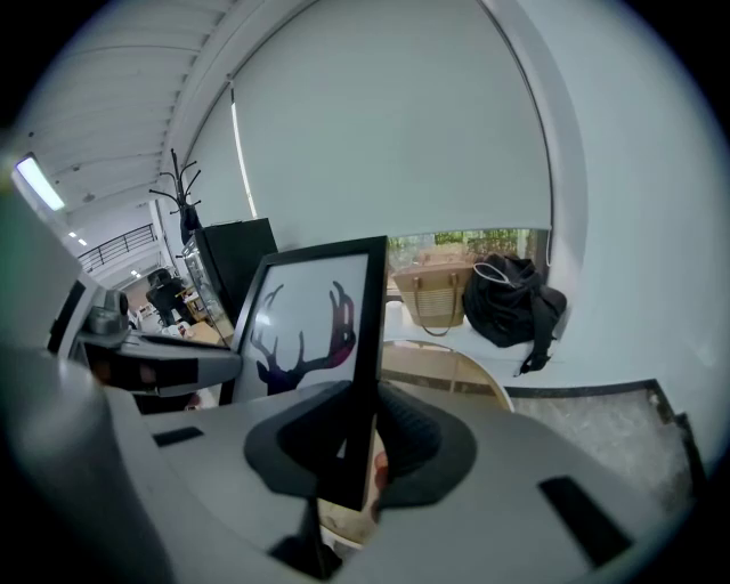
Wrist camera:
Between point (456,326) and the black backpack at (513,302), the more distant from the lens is point (456,326).
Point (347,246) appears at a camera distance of 15.0 cm.
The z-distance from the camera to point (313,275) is 15.2 cm.
